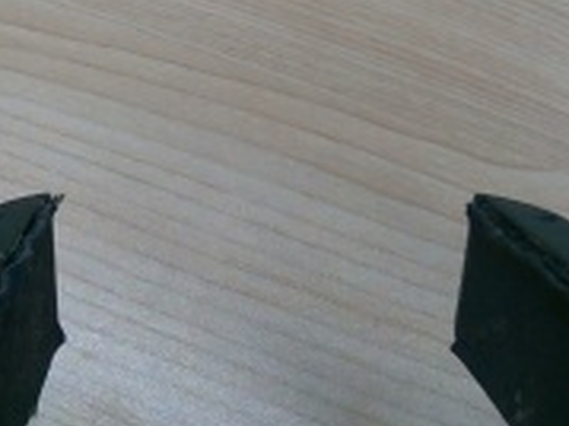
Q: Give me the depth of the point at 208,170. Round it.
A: The depth is 16 cm.
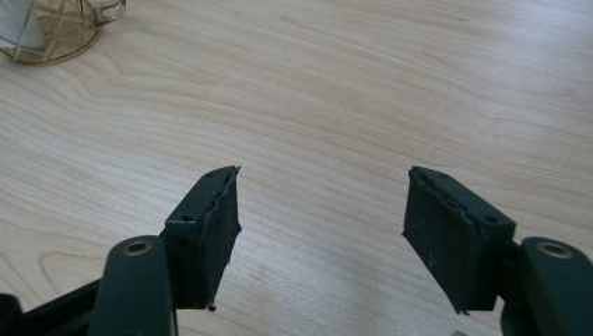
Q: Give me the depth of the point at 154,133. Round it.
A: The depth is 18 cm.
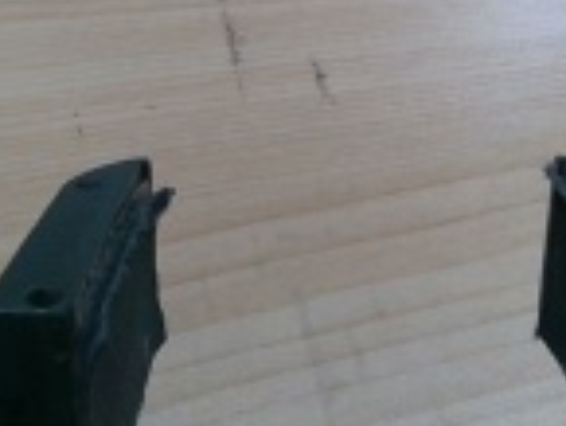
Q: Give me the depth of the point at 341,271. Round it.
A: The depth is 19 cm.
